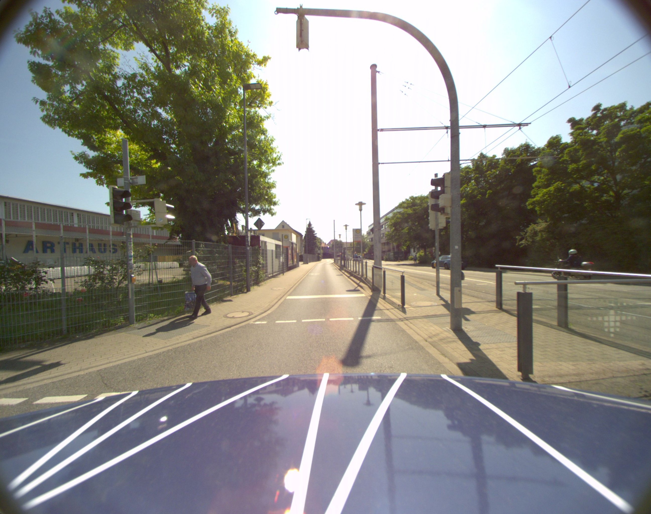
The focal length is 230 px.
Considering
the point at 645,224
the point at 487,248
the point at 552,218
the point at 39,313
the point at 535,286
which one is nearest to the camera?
the point at 39,313

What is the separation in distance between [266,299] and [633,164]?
1983 centimetres

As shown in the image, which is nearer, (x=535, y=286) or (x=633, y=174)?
(x=535, y=286)

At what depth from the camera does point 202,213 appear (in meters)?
11.9

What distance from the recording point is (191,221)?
12.3 metres

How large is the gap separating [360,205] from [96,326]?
39.6 feet

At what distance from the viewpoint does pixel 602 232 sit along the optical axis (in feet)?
43.7

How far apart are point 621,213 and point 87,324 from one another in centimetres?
2327

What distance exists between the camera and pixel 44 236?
25.8 m

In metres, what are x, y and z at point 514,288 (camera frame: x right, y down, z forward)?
(7.18, 1.11, 8.76)

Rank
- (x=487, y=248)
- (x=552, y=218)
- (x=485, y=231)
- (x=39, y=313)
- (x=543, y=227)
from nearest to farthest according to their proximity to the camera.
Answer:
(x=39, y=313) → (x=552, y=218) → (x=543, y=227) → (x=485, y=231) → (x=487, y=248)

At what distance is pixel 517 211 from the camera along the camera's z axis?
2389 cm

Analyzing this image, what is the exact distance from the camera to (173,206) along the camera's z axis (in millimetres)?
9924

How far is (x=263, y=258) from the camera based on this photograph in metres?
14.0

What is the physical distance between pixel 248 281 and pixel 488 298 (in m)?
9.04

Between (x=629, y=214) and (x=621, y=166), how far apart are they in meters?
2.60

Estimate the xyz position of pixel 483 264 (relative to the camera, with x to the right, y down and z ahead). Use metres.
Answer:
(17.15, 0.55, 25.05)

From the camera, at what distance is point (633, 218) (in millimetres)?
11986

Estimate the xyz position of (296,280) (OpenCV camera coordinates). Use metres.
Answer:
(-2.05, 1.47, 15.72)

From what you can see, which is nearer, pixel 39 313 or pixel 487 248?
pixel 39 313

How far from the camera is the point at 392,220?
128ft

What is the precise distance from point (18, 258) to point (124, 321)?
32.2 m
